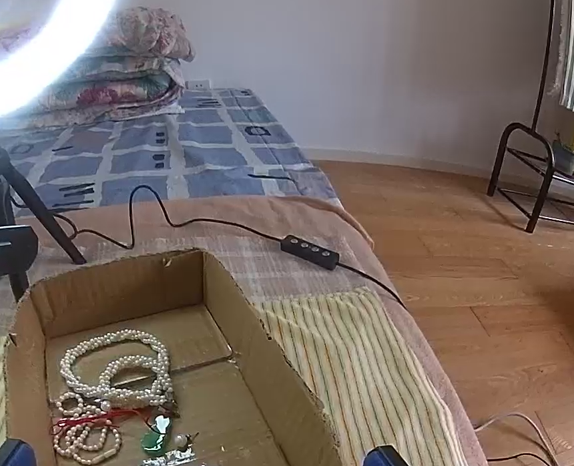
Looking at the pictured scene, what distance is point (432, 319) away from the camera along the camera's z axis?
0.944 m

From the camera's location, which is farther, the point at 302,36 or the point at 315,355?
the point at 302,36

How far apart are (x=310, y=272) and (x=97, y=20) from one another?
1.085ft

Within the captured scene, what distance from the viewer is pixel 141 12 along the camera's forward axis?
3.110 feet

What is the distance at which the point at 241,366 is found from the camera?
309mm

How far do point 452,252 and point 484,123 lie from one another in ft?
3.196

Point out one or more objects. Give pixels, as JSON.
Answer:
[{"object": "clothes rack", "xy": [548, 6]}]

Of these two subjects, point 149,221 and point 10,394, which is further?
point 149,221

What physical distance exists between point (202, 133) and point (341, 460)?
887 mm

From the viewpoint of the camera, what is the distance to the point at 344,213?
2.003 feet

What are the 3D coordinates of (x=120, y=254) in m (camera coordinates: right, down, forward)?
(-0.194, 0.022, 0.454)

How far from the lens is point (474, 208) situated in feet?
5.283

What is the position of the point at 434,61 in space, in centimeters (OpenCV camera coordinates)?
(69.0, -79.3, 166.1)

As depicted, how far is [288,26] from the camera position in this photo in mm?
1500

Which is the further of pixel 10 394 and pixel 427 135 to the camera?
pixel 427 135

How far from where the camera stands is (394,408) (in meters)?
0.300

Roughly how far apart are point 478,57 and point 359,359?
184.9 centimetres

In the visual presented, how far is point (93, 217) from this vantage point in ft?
1.725
